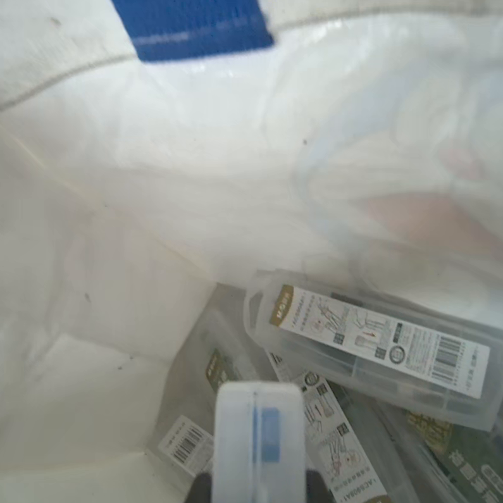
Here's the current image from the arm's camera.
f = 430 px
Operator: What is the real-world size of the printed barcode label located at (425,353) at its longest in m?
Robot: 0.109 m
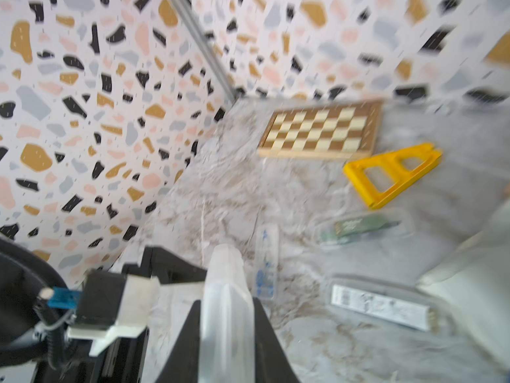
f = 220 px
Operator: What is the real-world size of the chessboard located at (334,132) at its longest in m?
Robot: 0.237 m
